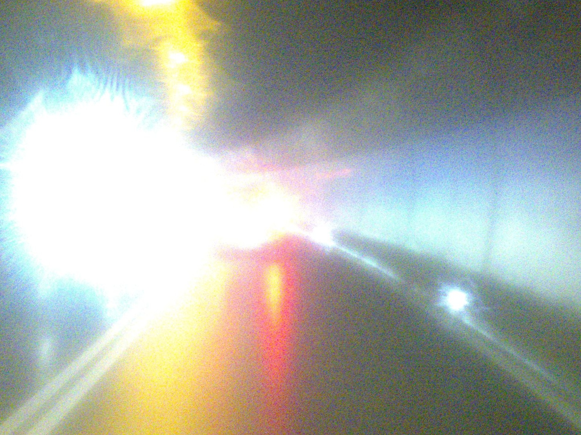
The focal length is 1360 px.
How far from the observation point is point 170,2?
2425 cm

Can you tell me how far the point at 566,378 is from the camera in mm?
10389

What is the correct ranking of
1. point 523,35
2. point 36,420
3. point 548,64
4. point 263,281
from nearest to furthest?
point 36,420
point 548,64
point 523,35
point 263,281

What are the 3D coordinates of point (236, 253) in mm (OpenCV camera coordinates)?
(-1210, 812, 30731)

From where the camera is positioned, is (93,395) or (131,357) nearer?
(93,395)

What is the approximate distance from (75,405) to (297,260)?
21.1 meters

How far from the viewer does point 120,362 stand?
455 inches

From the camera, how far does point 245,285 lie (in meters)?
30.7

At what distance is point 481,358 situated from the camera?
41.8 ft

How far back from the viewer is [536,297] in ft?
56.6

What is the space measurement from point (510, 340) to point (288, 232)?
17.7 meters

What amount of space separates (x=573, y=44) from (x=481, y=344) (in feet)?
15.1

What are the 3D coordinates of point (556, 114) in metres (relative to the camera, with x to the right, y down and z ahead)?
(3.54, -1.37, 18.05)

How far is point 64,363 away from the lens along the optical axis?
11.5m

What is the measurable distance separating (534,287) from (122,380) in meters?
8.45

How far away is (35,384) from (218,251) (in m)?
21.2

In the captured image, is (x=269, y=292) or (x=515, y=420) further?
(x=269, y=292)

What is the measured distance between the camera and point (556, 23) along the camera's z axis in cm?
1649

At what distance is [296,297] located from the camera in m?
30.8

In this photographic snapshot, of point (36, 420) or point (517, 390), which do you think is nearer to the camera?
point (36, 420)

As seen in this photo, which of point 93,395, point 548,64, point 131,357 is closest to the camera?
point 93,395

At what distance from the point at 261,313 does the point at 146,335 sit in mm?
16861

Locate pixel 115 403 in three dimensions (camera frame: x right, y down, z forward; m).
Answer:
(-1.28, 1.35, 10.00)
